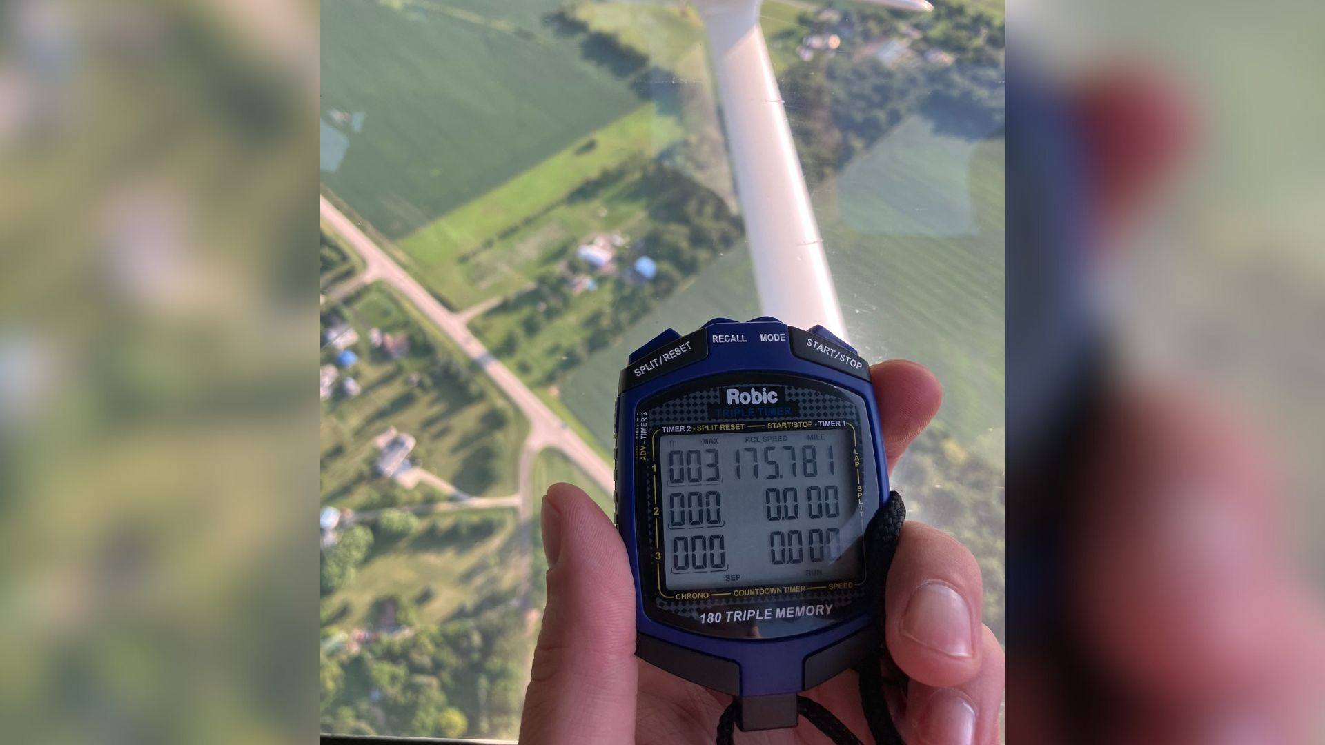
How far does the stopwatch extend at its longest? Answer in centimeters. ~8.5 cm
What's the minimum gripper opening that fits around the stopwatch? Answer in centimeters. ~5.7 cm
